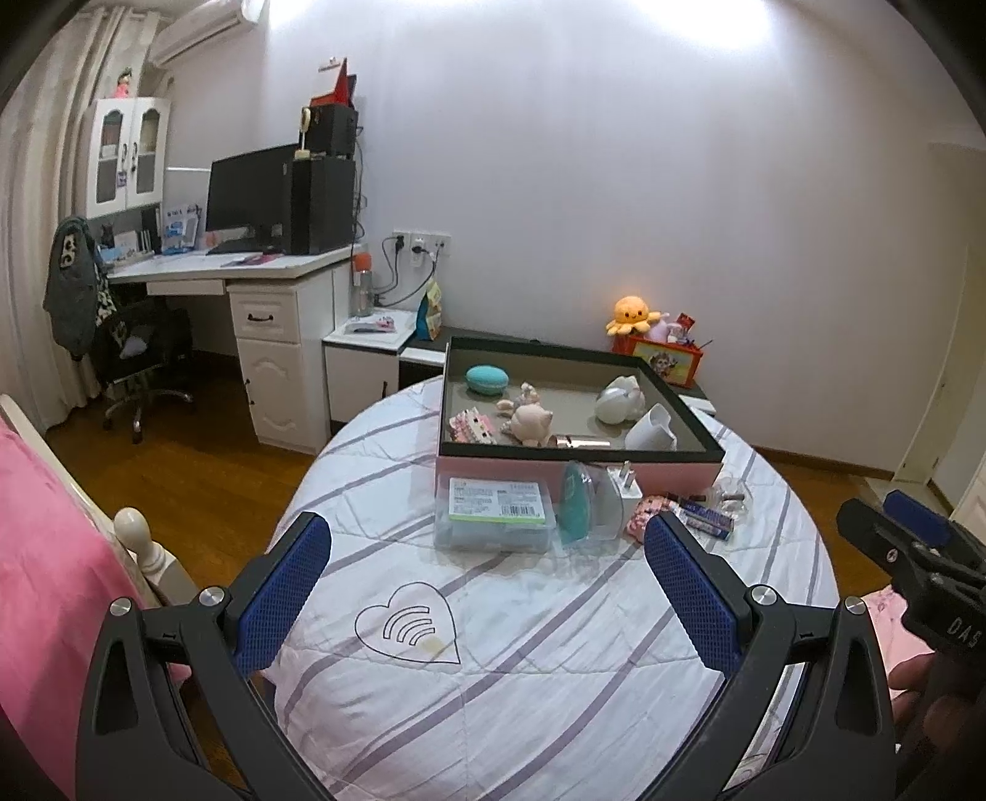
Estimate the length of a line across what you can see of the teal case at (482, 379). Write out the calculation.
True span: about 5.3 cm
Endpoints: (464, 377), (508, 384)
Span in pixels = sqrt((508 - 464)^2 + (384 - 377)^2) = 45 px
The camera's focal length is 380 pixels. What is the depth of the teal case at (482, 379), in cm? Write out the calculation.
Depth = focal length * true span / span in pixels = 380 * 5.3 / 45 = 44.8 cm
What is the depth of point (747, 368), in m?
1.469
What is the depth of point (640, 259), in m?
1.337
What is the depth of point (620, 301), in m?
1.330
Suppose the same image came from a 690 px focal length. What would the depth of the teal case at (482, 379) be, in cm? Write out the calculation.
Depth = focal length * true span / span in pixels = 690 * 5.3 / 45 = 81.3 cm
